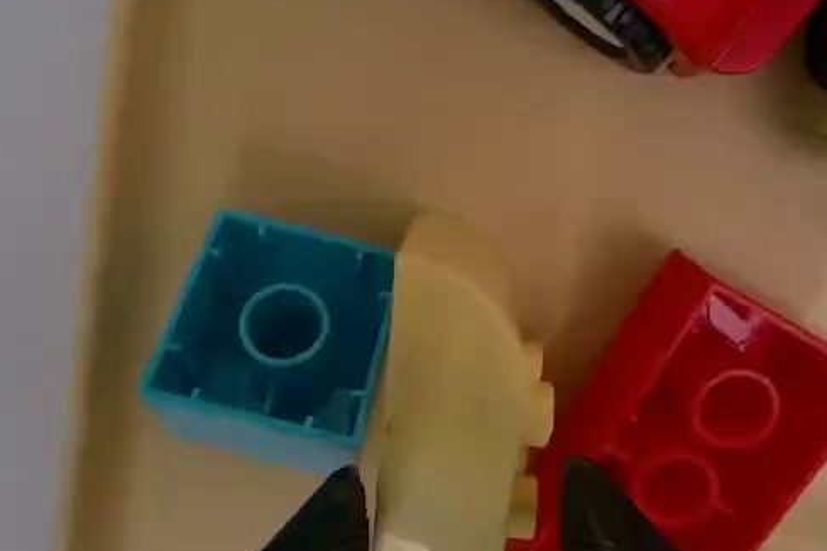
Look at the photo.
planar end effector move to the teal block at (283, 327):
left 1.2 inches and up 0.6 inches
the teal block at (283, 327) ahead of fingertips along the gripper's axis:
0.8 inches
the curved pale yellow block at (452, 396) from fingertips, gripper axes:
left 0.1 inches, up 0.6 inches and forward 0.1 inches
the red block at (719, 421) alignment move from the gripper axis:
right 1.6 inches and up 0.1 inches
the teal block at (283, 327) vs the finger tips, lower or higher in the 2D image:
higher
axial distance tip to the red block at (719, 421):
0.5 inches
